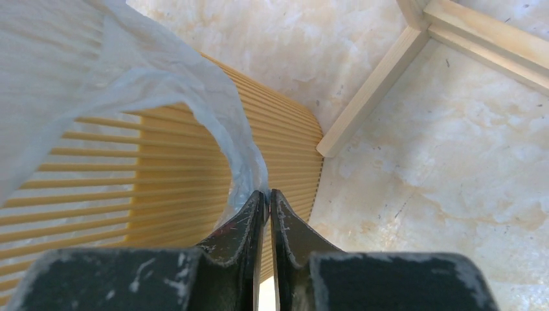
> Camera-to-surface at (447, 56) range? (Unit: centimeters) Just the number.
22.0
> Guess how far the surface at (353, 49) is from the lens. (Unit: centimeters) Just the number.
26.7
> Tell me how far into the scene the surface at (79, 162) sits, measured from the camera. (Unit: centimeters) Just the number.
10.5
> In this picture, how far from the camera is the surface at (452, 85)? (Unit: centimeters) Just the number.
21.8
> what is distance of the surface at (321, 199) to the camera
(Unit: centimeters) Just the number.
28.0
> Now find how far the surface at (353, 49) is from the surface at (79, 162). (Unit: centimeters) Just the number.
24.4
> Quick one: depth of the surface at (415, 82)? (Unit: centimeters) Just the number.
23.3
